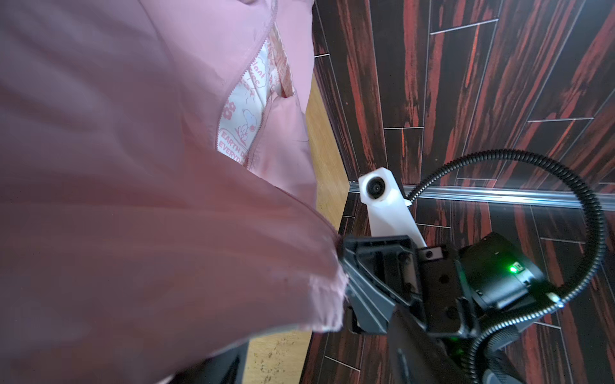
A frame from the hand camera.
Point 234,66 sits 28.2 cm from the camera.
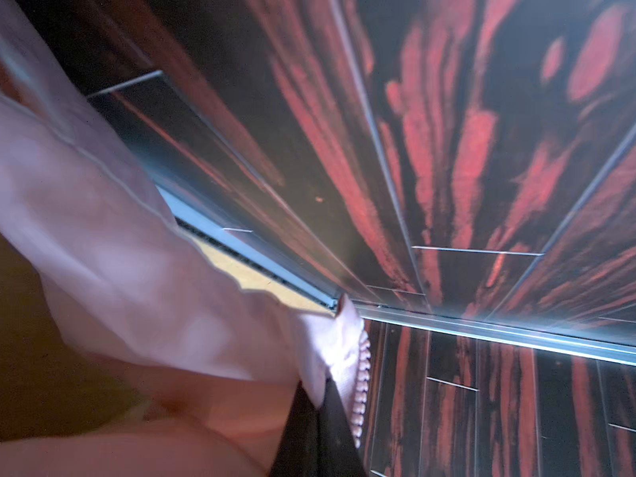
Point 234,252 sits 42.5 cm from the camera.
